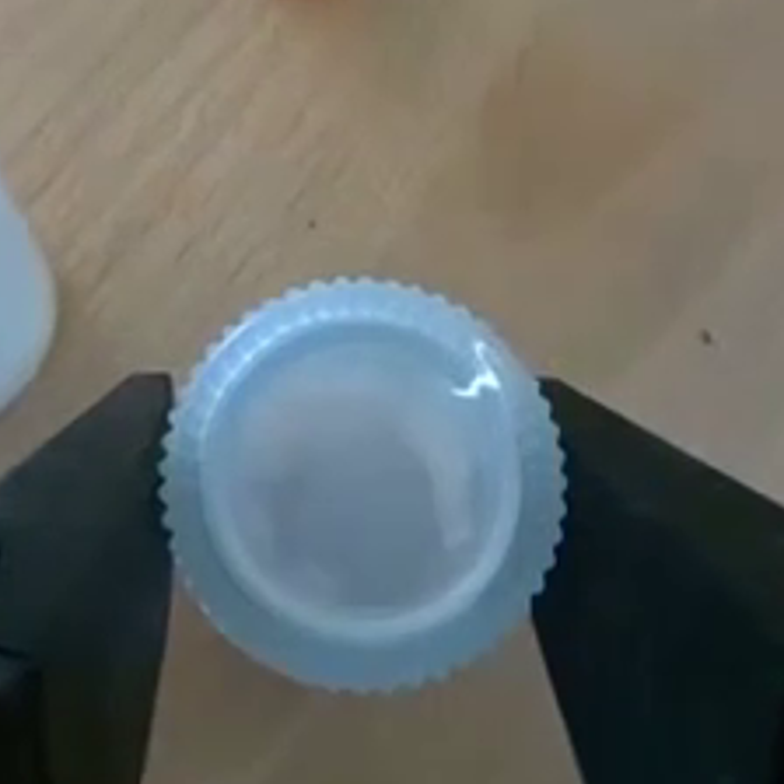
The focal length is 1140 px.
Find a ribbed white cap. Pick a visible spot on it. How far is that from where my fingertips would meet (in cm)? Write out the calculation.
Where the fingertips would meet: pixel (364, 435), depth ≈ 11.0 cm
Ribbed white cap: pixel (180, 488), depth ≈ 8.5 cm
Ahead = object depth - fingertip depth = 8.5 - 11.0 = -2.5 cm
Right of the fingertips ≈ -1.6 cm
Down from the fingertips ≈ 0.0 cm
Straight-line distance = √(ahead² + right² + down²) = √((-2.5)² + (-1.6)² + 0.0²) = 3.0 cm
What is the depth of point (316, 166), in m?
0.163
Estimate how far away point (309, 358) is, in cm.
8.6
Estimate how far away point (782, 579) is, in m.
0.067
